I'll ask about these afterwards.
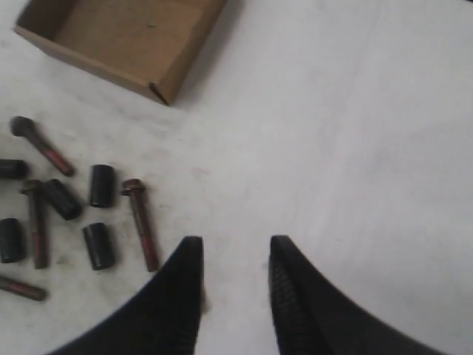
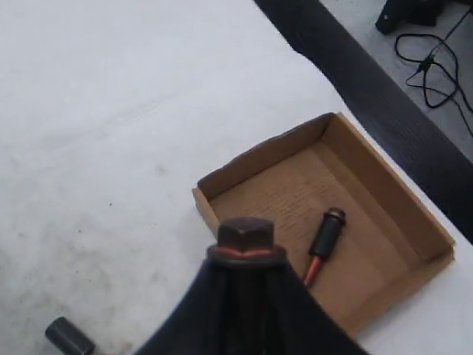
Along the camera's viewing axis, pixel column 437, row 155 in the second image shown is 0.44 m out.
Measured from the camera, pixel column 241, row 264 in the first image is 0.28 m away.
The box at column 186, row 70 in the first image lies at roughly 0.33 m from the camera.
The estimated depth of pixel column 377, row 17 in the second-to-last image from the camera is 0.33 m.
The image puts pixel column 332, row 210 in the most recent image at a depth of 0.39 m.
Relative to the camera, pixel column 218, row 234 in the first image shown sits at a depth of 0.29 m.
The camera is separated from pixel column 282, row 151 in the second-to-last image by 0.30 m.
